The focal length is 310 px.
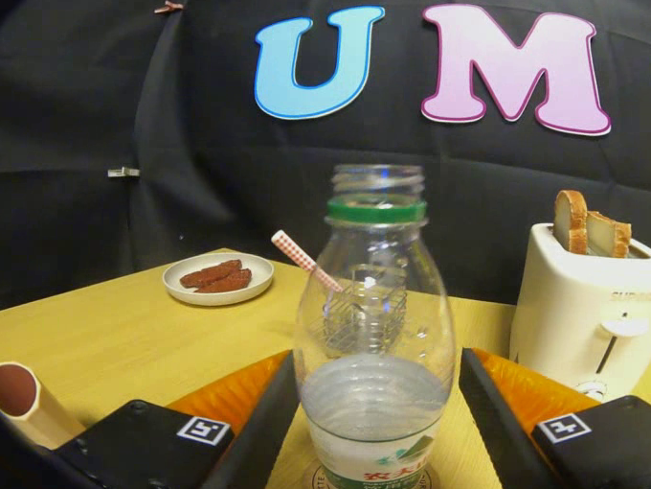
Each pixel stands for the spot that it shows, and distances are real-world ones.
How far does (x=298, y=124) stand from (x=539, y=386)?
642 millimetres

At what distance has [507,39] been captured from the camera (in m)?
0.358

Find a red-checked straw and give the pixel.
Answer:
(303, 257)

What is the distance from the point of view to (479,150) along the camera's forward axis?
44.1 centimetres

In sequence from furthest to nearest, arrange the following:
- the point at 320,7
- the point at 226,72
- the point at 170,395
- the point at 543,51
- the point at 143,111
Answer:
the point at 143,111 > the point at 226,72 > the point at 320,7 > the point at 543,51 > the point at 170,395

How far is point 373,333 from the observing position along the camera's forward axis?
100mm

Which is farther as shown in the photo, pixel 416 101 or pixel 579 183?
pixel 416 101

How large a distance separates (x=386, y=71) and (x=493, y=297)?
0.511 metres

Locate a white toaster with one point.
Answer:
(590, 307)

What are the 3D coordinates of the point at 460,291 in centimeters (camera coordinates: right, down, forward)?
(23.5, 10.0, 51.4)

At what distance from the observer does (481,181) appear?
45.2 cm

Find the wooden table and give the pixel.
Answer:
(101, 341)

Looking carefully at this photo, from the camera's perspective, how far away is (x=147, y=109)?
90.8 cm

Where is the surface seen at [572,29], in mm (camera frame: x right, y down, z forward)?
(407, -440, 284)

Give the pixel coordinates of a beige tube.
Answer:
(23,401)

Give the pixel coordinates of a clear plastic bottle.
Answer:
(373,321)

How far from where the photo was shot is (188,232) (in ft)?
2.997

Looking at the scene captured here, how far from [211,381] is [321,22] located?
75.4 cm

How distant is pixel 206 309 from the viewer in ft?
1.399

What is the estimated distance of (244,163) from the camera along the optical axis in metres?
0.712

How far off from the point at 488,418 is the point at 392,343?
5.2cm
